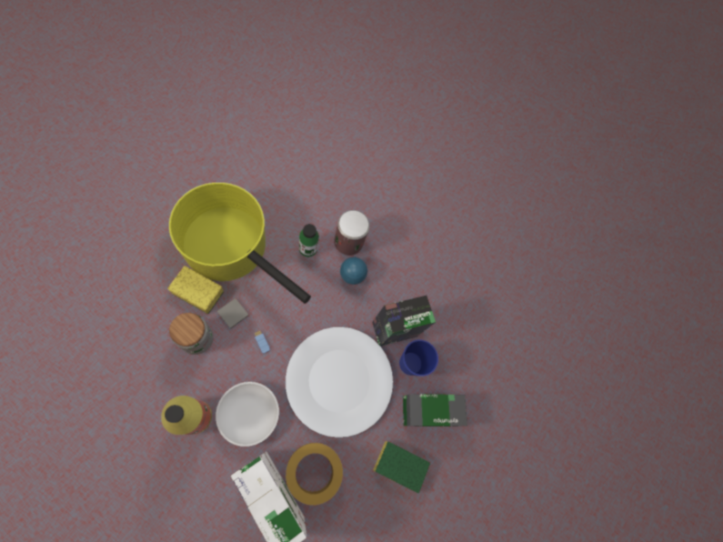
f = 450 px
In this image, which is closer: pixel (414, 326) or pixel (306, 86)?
pixel (414, 326)
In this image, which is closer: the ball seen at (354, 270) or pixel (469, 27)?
the ball seen at (354, 270)
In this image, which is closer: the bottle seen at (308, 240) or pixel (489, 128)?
the bottle seen at (308, 240)
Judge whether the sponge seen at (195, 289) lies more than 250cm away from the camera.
nope
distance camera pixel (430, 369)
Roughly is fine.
99cm
